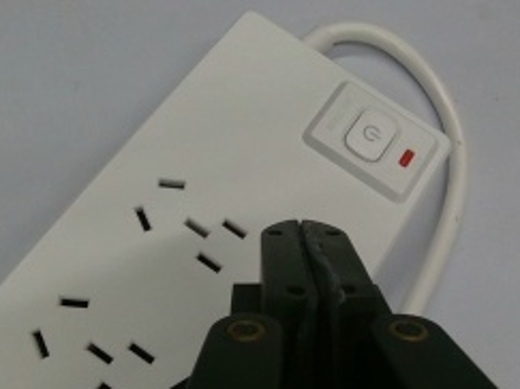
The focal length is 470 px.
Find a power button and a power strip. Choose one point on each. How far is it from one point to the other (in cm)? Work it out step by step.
Power button: at (373, 133), depth ≈ 14.9 cm
Power strip: at (274, 144), depth ≈ 14.7 cm
Gap in the image plane ≈ 3.2 cm
Depth gap = 14.9 − 14.7 = 0.2 cm
Straight-line distance = √(gap in the image plane² + depth gap²) = √(3.2² + 0.2²) = 3.2 cm
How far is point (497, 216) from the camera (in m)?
0.176
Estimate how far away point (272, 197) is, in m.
0.142
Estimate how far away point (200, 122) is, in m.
0.146
